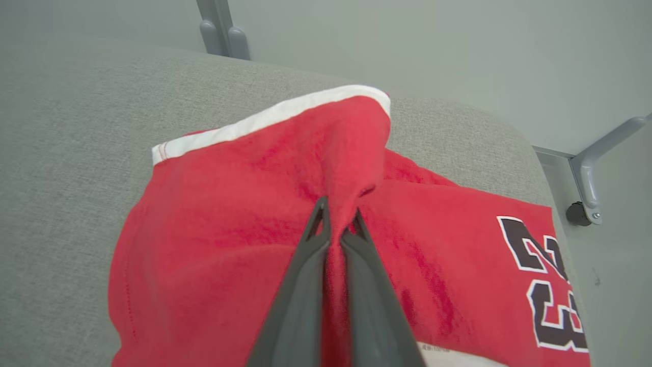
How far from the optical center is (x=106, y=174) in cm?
20.3

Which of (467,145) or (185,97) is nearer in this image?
(185,97)

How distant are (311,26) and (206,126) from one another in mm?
387

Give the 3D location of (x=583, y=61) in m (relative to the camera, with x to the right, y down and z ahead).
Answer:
(0.512, -0.242, 0.470)

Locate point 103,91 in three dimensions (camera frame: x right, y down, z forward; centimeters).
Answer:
(-23.1, -9.5, 25.2)

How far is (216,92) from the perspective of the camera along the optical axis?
0.272 metres

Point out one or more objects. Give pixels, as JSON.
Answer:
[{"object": "garment", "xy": [245, 240]}, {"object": "metal bracket", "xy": [591, 178]}]

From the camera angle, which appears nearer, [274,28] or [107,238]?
[107,238]

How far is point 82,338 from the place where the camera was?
0.149m

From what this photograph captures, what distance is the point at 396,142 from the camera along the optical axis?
267mm

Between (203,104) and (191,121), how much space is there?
26 mm

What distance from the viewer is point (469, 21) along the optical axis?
0.452 metres

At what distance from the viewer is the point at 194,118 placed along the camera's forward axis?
0.804ft

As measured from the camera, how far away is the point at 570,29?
429 mm

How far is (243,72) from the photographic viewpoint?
0.300 m

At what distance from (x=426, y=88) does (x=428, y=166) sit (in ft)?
1.346

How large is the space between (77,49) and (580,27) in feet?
2.572
